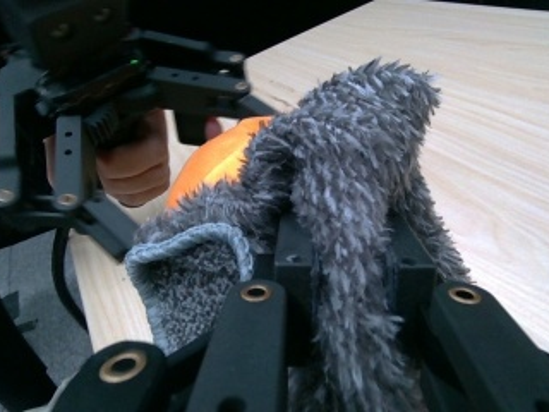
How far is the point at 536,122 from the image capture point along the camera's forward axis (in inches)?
11.52

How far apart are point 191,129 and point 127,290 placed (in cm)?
13.9

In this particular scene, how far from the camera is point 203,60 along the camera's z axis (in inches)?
8.32

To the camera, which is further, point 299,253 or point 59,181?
point 59,181

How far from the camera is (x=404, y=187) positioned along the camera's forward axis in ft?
0.283

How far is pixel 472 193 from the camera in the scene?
256 mm

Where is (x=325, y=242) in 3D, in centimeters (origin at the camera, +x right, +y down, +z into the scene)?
(1.0, 0.7, 7.2)

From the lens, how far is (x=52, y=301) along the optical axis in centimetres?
132.1

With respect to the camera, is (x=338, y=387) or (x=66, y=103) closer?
(x=338, y=387)

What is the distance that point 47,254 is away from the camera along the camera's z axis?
60.16 inches

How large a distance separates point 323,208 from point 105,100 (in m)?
0.155

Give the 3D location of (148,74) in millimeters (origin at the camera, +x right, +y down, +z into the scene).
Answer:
(-63, -66, 193)

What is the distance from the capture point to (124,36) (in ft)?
0.639

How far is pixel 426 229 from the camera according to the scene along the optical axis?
0.301 feet

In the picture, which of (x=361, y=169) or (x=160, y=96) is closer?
(x=361, y=169)

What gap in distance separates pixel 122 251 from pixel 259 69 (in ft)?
1.489

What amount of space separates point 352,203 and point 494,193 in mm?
226

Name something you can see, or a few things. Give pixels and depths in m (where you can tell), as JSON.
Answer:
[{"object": "ball", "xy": [211, 155]}, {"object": "cloth", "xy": [350, 172], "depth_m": 0.076}]
